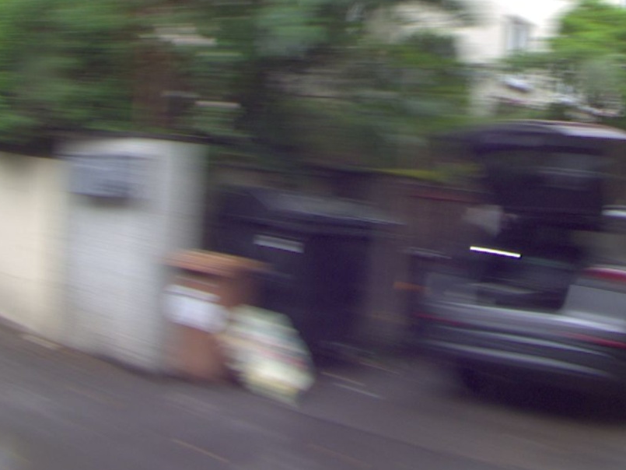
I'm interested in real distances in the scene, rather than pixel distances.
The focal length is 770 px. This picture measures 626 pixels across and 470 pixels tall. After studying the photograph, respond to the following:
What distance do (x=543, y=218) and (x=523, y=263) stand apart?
0.61 meters

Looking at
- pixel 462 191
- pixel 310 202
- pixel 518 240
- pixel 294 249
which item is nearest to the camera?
pixel 294 249

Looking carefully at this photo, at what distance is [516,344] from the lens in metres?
5.17

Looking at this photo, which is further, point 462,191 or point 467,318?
point 462,191

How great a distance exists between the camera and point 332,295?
6279 millimetres

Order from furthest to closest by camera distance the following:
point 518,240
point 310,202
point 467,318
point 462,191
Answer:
point 462,191
point 518,240
point 310,202
point 467,318

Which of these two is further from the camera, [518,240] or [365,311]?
[518,240]

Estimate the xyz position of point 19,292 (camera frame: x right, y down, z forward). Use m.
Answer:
(-2.39, 0.45, 6.70)

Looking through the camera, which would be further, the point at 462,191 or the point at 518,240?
the point at 462,191

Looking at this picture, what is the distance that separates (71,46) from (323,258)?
7.93 ft

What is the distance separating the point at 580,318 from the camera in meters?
5.48

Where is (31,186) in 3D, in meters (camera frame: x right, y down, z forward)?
(-2.25, -0.38, 6.57)

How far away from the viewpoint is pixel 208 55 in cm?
700

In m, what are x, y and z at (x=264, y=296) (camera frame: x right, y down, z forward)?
(-0.36, 0.46, 6.09)

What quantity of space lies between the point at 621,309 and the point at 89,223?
3.98 m

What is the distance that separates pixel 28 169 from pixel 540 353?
14.2ft

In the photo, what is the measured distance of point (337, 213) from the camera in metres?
6.37

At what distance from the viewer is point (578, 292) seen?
5.53m

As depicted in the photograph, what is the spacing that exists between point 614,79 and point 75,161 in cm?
835

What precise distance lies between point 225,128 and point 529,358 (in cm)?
298

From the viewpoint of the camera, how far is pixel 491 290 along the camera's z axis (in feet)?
19.0

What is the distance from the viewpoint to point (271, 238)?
19.6ft

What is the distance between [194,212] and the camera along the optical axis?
6707 millimetres
